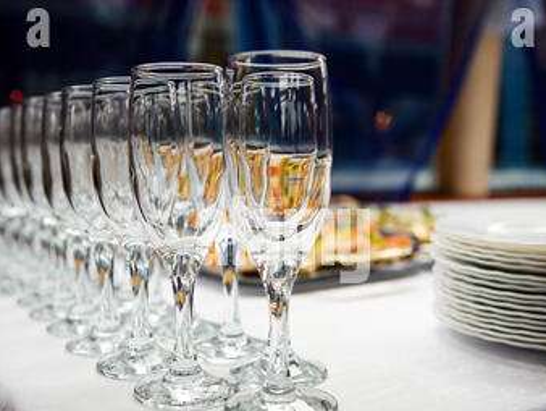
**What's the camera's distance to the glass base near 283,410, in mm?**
Approx. 525mm

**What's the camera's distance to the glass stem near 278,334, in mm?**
Approx. 539mm

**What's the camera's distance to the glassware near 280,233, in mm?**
Approx. 514mm

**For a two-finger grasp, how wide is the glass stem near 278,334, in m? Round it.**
Approx. 0.01m

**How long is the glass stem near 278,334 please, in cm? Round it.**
Approx. 7cm

